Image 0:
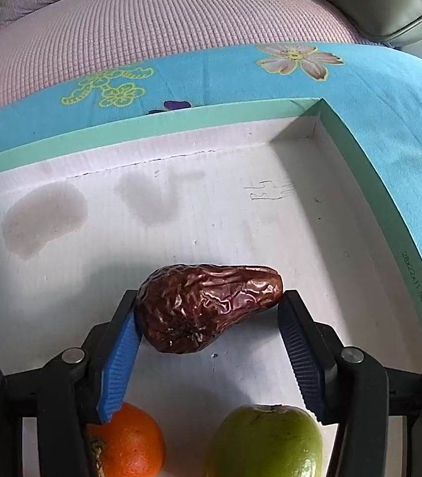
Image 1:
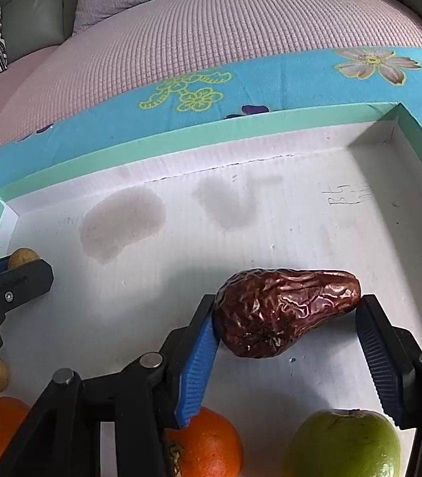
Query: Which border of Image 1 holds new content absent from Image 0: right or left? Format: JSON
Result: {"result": "left"}
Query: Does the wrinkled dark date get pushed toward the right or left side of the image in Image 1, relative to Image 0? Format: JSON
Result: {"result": "right"}
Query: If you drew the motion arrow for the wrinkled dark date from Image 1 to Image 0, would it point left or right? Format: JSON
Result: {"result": "left"}
